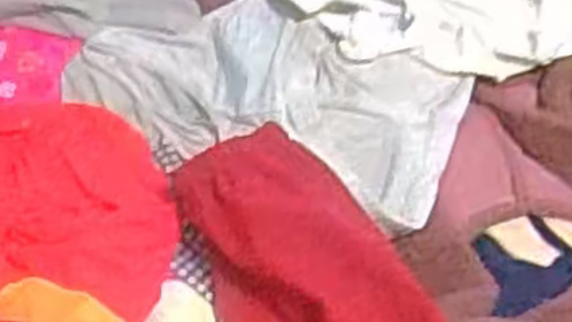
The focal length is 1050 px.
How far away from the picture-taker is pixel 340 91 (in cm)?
89.9

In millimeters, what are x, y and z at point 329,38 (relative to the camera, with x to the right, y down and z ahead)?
(36, -105, 918)

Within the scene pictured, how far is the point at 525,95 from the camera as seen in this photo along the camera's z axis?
0.952 metres

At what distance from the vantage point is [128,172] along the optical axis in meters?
0.888

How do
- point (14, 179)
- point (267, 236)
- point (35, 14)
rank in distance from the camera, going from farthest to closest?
point (35, 14) > point (14, 179) > point (267, 236)

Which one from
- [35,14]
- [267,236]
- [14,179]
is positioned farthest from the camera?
[35,14]

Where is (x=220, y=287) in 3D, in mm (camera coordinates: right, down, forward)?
(-53, 104, 857)

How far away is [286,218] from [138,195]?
5.44 inches

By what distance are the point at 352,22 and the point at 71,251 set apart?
0.310 meters

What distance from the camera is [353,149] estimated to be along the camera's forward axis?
0.882m

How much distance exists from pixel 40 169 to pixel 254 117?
0.189 metres

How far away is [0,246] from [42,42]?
0.231 meters

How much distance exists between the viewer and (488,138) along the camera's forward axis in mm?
919

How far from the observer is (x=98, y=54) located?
95.7 cm

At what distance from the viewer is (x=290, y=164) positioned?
0.829 metres

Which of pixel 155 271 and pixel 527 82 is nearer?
pixel 155 271

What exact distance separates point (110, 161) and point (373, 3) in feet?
0.869

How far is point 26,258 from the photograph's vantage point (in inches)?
32.33

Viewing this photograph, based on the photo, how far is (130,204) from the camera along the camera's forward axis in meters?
0.854

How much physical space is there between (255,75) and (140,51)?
11.2cm

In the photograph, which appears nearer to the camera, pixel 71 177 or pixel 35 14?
pixel 71 177

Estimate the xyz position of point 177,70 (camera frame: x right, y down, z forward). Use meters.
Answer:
(-0.099, -0.083, 0.963)

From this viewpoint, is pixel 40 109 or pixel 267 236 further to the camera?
pixel 40 109
